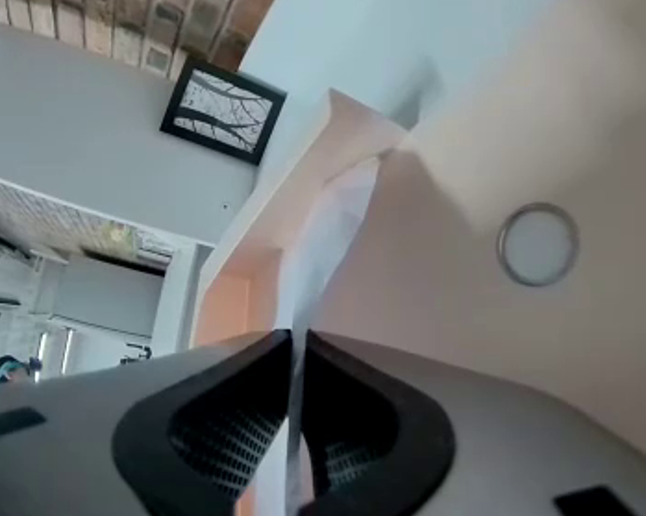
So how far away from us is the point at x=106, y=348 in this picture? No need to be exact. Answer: Measured from the camera, the point at x=106, y=348 is 3.1 metres away.
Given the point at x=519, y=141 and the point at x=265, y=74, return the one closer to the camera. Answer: Looking at the point at x=519, y=141 and the point at x=265, y=74, what sits nearer the lens is the point at x=519, y=141.
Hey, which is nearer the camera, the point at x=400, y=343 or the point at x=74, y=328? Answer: Looking at the point at x=400, y=343 and the point at x=74, y=328, what sits nearer the lens is the point at x=400, y=343.
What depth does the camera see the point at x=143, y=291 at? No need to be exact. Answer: The camera is separated from the point at x=143, y=291 by 2.1 metres.
